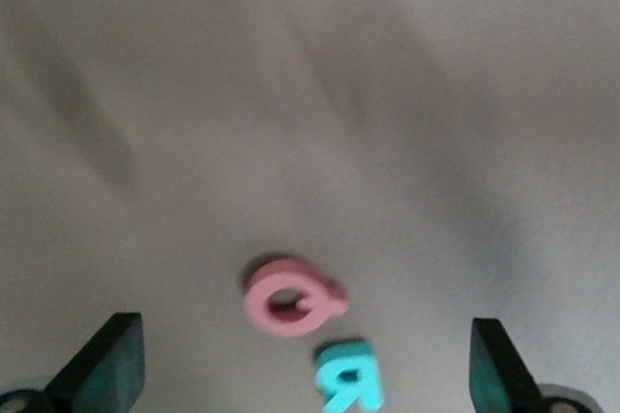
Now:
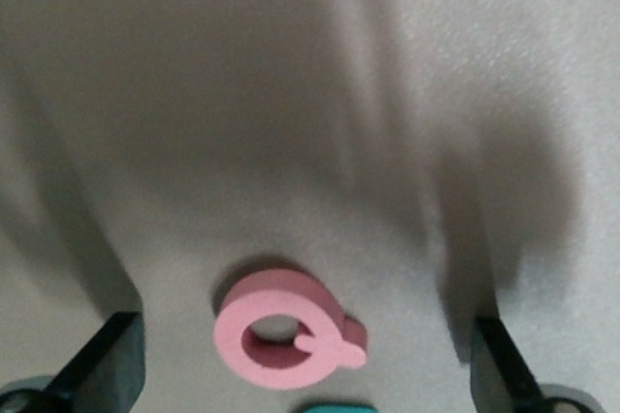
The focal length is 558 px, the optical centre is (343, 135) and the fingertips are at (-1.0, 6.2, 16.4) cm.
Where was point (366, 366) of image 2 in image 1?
[349, 311]
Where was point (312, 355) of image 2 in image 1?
[312, 310]
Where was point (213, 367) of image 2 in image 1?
[246, 327]
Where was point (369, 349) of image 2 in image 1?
[349, 299]
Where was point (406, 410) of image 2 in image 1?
[391, 338]
